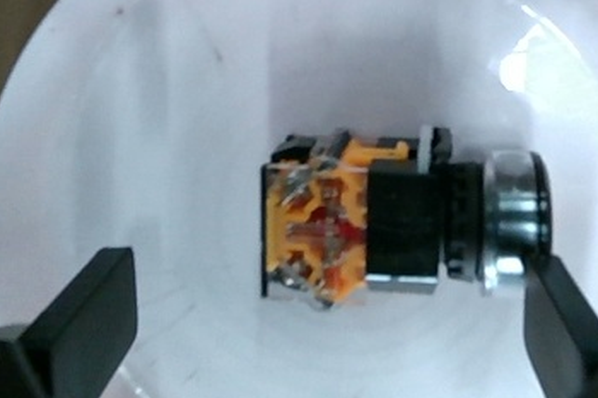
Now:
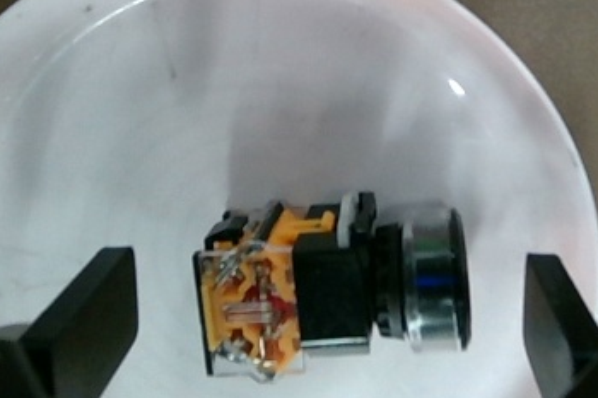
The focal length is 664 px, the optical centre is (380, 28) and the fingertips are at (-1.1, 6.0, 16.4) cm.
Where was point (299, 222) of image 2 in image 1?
[371, 150]
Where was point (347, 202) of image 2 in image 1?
[424, 134]
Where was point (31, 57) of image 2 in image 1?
[77, 73]
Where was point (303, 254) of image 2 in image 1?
[379, 176]
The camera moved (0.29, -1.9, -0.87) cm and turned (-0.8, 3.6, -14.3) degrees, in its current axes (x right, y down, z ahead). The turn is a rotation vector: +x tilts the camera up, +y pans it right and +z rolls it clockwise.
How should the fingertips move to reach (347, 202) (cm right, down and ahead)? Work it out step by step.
Same point in image 1: (424, 134)
Lens distortion: small
Without the rotation = (424, 134) rotated by (0.8, -3.6, 14.3) degrees = (356, 127)
Parallax in y = 127 − 202 = -75 px
Pixels from centre = 127 − 28 = 99 px
Depth = (focal length × move down − pixels from centre × move ahead) ÷ parallax = (664 × (-1.9) − 99 × (-0.87)) ÷ (-75) = (-1261.6 − (-86.13)) ÷ (-75) = -1175.47 ÷ (-75) = 15.7 cm
Right of the camera = (x − centre x) × depth ÷ focal length = (347 − 380) × 15.7 ÷ 664 = -0.8 cm
Down from the camera = (y − centre y) × depth ÷ focal length = (202 − 28) × 15.7 ÷ 664 = 4.1 cm
From the fingertips = (right, down, depth) − fingertips = (-0.8, 4.1, 15.7) − (-1.1, 6.0, 16.4) = (0.3, -1.9, -0.7) cm
Would the fingertips close on that exact spot? no
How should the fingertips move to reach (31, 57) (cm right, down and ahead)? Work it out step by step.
Same point in image 1: (77, 73)
Lens distortion: small
Without the rotation = (77, 73) rotated by (0.8, -3.6, 14.3) degrees = (25, -19)
Parallax in y = -19 − 57 = -76 px
Pixels from centre = -19 − 28 = -47 px
Depth = (focal length × move down − pixels from centre × move ahead) ÷ parallax = (664 × (-1.9) − (-47) × (-0.87)) ÷ (-76) = (-1261.6 − 40.89) ÷ (-76) = -1302.49 ÷ (-76) = 17.1 cm
Right of the camera = (x − centre x) × depth ÷ focal length = (31 − 380) × 17.1 ÷ 664 = -9.0 cm
Down from the camera = (y − centre y) × depth ÷ focal length = (57 − 28) × 17.1 ÷ 664 = 0.7 cm
From the fingertips = (right, down, depth) − fingertips = (-9.0, 0.7, 17.1) − (-1.1, 6.0, 16.4) = (-7.9, -5.3, 0.7) cm
Would the fingertips close on that exact spot? no
